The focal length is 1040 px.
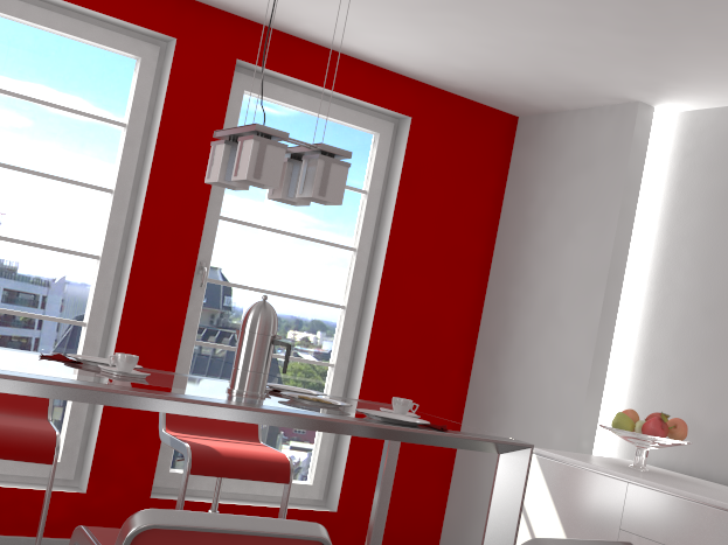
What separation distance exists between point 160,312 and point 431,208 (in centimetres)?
158

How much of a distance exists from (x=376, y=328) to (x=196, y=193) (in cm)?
119

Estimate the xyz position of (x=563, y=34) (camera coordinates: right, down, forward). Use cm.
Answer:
(83, -98, 427)

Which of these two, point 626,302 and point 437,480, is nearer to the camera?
point 626,302

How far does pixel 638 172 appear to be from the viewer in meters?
5.03

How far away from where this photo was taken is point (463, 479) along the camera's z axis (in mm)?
5623

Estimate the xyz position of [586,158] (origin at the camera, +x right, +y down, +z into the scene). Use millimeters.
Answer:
(1138, -587, 5269)

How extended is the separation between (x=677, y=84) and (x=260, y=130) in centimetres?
252

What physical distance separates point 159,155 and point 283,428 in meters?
1.52

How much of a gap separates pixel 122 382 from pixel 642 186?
131 inches

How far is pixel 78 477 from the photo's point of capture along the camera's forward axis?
4.83 metres

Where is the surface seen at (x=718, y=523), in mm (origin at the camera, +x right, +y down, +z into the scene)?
(1246, 885, 3548)

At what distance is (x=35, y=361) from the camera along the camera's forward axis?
277 centimetres

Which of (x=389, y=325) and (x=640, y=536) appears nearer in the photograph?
(x=640, y=536)

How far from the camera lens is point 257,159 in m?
2.82

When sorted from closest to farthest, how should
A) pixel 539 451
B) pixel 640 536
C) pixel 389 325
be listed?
pixel 640 536 → pixel 539 451 → pixel 389 325

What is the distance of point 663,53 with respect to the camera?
424 centimetres

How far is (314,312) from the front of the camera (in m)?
5.39

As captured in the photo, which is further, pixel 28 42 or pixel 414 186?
pixel 414 186

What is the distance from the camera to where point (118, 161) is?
486cm

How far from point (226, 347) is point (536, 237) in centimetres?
172

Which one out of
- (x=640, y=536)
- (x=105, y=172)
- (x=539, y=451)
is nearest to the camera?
(x=640, y=536)

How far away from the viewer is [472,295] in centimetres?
573
